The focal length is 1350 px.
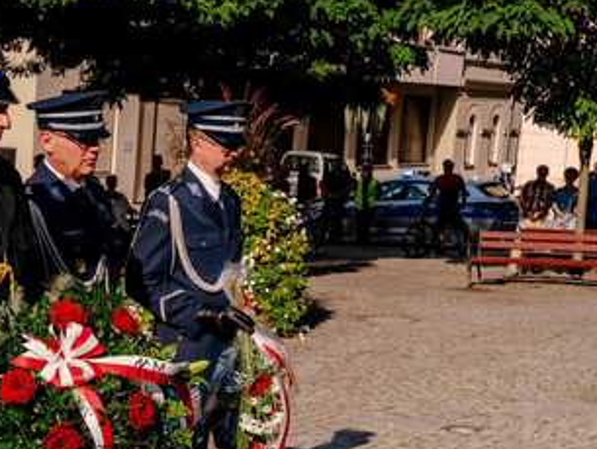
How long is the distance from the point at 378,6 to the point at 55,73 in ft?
16.8

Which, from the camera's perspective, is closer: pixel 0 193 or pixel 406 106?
pixel 0 193

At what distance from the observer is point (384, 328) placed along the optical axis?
15250mm

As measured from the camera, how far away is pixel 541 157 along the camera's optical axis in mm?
44995

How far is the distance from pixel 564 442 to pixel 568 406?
4.55 ft

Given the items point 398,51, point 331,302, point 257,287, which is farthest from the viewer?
point 398,51

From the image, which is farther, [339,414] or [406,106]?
[406,106]

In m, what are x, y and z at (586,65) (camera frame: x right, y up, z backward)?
(4.31, 2.37, -20.54)

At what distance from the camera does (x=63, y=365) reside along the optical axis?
4.19 m

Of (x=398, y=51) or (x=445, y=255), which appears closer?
(x=398, y=51)

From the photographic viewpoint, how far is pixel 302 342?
1366 cm

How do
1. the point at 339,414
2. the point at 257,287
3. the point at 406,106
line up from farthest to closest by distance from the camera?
the point at 406,106, the point at 257,287, the point at 339,414

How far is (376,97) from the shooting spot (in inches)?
848

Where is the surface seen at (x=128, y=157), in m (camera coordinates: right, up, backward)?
(-4.77, 1.86, -37.74)

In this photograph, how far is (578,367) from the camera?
42.3 ft

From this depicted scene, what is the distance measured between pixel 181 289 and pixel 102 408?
154 centimetres

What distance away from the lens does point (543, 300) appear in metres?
18.5

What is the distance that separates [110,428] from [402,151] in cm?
5184

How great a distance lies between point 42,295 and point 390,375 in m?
7.86

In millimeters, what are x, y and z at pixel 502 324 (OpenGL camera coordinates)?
(2396, -1178, -15925)

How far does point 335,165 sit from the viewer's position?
29.9 meters

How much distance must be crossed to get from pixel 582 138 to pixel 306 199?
7.64m

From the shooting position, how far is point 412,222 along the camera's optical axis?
28.7 metres
